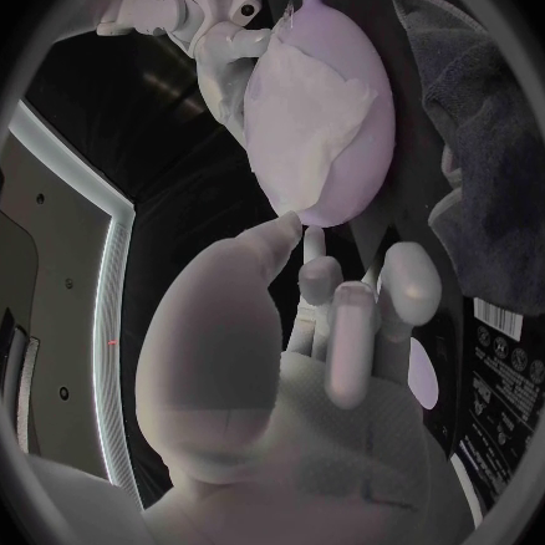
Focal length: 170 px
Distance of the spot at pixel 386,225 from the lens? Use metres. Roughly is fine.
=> 0.21
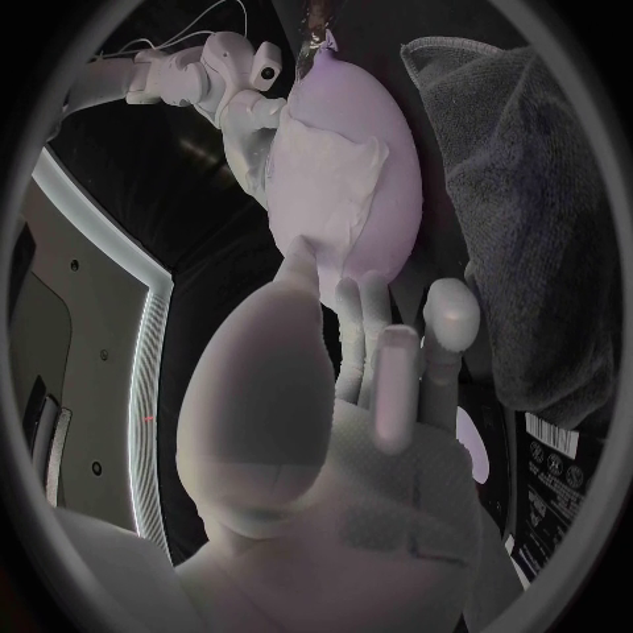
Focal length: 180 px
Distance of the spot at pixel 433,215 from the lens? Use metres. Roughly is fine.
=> 0.14
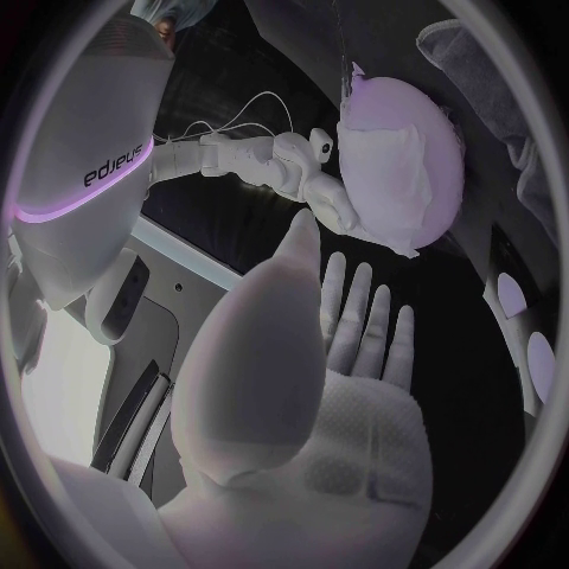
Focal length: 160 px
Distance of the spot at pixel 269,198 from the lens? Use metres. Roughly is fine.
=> 1.31
